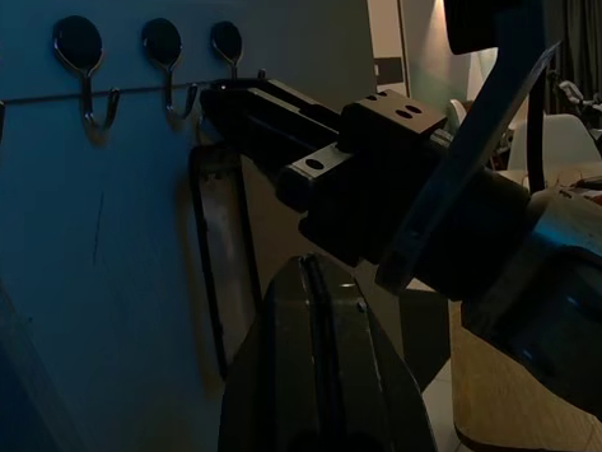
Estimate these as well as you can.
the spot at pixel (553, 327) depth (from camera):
153 millimeters.
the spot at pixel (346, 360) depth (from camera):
79 millimeters.
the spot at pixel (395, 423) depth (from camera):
72 millimeters.
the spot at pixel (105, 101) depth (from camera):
207 millimeters.
